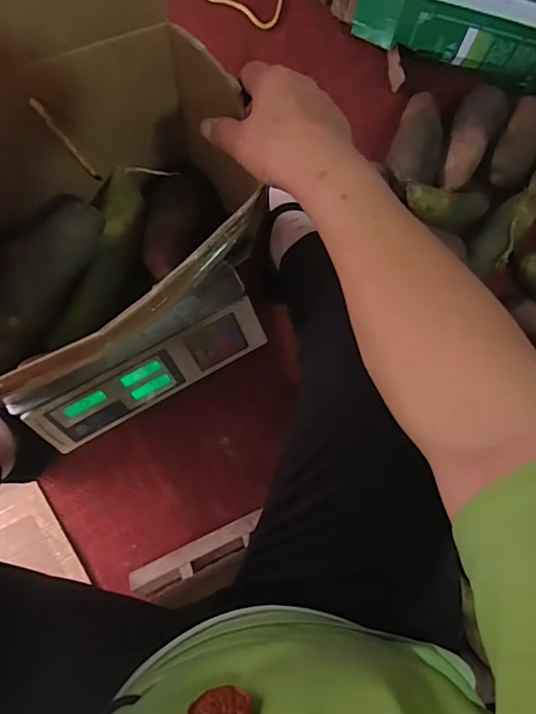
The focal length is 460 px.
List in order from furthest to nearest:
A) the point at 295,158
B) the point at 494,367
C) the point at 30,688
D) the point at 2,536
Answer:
the point at 2,536, the point at 30,688, the point at 295,158, the point at 494,367

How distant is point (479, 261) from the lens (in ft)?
2.271

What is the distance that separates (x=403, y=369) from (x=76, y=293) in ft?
1.131

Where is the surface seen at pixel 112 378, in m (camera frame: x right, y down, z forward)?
(-0.207, 0.029, 0.617)

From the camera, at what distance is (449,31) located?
2.123 feet

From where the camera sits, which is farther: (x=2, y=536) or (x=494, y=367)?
(x=2, y=536)

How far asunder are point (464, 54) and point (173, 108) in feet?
1.594

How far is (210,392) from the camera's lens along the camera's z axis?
697 millimetres

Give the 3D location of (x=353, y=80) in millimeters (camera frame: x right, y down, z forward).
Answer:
(135, -434, 730)

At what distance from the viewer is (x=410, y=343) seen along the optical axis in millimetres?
237

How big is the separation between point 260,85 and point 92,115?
190 millimetres

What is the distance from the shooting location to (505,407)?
21.5cm

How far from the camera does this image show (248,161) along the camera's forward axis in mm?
304

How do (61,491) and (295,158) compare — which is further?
(61,491)

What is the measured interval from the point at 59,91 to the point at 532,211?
0.659 m

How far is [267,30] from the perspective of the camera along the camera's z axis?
27.64 inches

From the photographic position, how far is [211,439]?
0.711 metres

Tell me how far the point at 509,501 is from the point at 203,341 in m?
0.490

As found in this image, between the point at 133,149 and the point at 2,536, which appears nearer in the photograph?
the point at 133,149

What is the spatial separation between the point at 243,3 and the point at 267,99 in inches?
21.42

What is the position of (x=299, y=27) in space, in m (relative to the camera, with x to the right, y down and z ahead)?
(0.049, -0.508, 0.716)

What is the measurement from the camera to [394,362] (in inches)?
9.66

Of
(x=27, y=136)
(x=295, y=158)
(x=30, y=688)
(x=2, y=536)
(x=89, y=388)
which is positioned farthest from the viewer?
(x=2, y=536)
